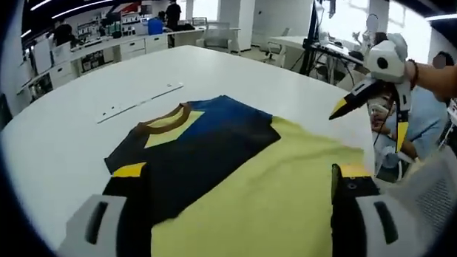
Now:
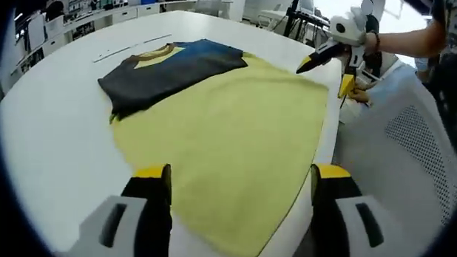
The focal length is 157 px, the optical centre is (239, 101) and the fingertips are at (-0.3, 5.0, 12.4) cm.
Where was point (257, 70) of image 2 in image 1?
[292, 143]
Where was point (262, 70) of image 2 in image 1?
[297, 142]
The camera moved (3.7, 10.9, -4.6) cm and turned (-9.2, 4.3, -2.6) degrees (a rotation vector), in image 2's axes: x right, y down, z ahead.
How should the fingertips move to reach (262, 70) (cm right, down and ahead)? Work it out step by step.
In image 1: (297, 142)
Lens distortion: too large to triangulate
Estimated depth ≈ 35.0 cm
Right of the camera ≈ 5.4 cm
Down from the camera ≈ -7.1 cm
From the fingertips = (right, down, depth) − fingertips = (5.4, -7.1, 35.0) − (-0.3, 5.0, 12.4) = (5.7, -12.1, 22.6) cm
Is that point where the fingertips would close? no
